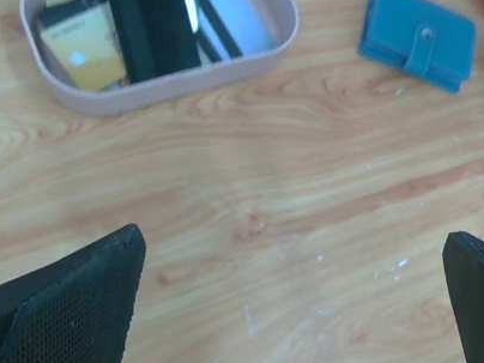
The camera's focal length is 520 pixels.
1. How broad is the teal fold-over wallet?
roughly 0.107m
